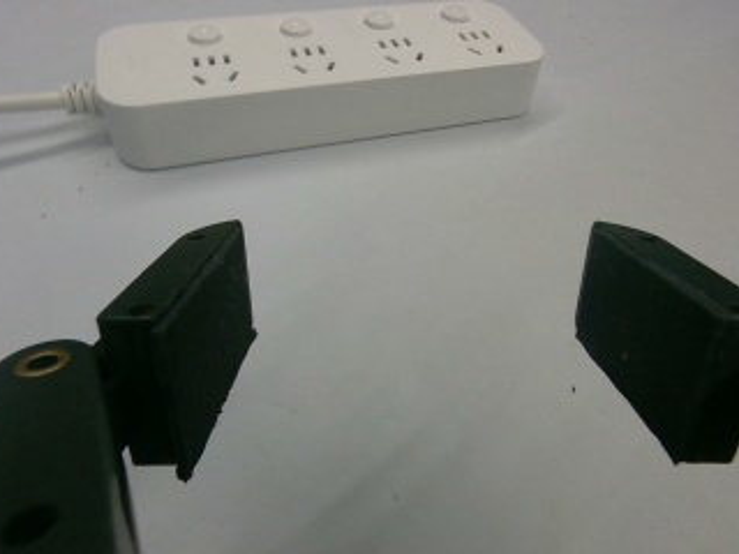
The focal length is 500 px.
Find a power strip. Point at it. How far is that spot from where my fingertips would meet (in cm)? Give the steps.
Where the fingertips would meet: at (403, 255), depth ≈ 10.8 cm
Power strip: at (232, 86), depth ≈ 20.5 cm
Forward = object depth - fingertip depth = 20.5 - 10.8 = 9.7 cm
Right of the fingertips ≈ -6.6 cm
Down from the fingertips ≈ -7.4 cm
Straight-line distance = √(forward² + right² + down²) = √(9.7² + (-6.6)² + (-7.4)²) = 13.9 cm
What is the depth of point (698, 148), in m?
0.258
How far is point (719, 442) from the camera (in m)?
0.079
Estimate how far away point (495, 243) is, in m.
0.205
